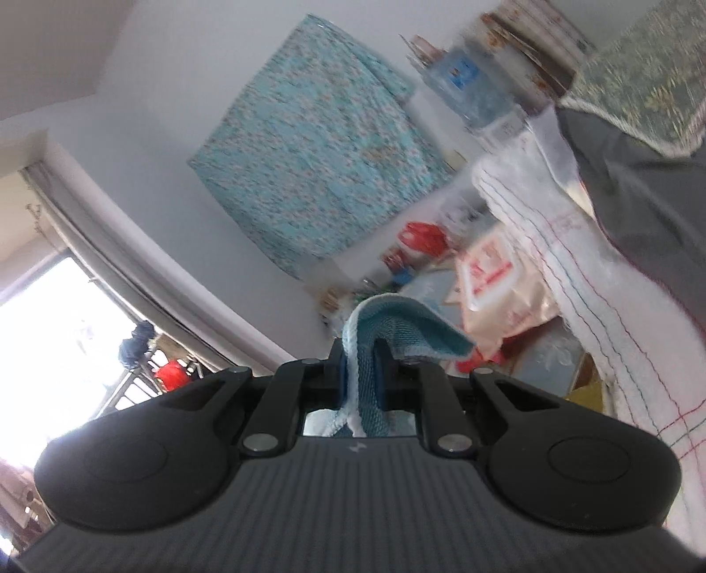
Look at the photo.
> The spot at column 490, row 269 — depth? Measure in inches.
14.3 inches.
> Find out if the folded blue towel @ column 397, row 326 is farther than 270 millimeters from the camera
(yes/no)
No.
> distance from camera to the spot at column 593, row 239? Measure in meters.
0.238 meters.
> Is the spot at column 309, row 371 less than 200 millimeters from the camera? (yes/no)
Yes.
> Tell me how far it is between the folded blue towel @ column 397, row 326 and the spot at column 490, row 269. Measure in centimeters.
27.3 centimeters.
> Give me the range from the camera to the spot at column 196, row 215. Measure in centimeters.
186.3 centimeters.
